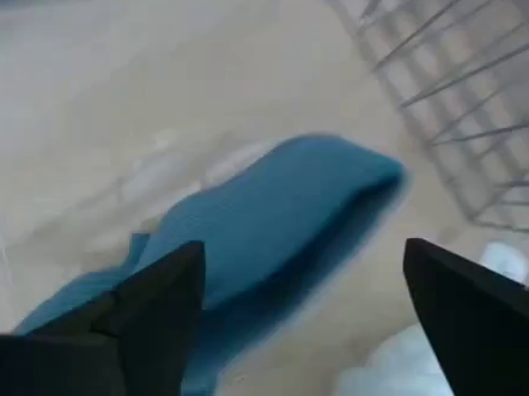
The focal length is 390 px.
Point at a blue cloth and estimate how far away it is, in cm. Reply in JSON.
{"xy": [267, 242], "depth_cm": 20.8}
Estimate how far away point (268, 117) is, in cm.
22.5
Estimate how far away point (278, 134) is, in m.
0.23
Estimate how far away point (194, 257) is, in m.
0.09
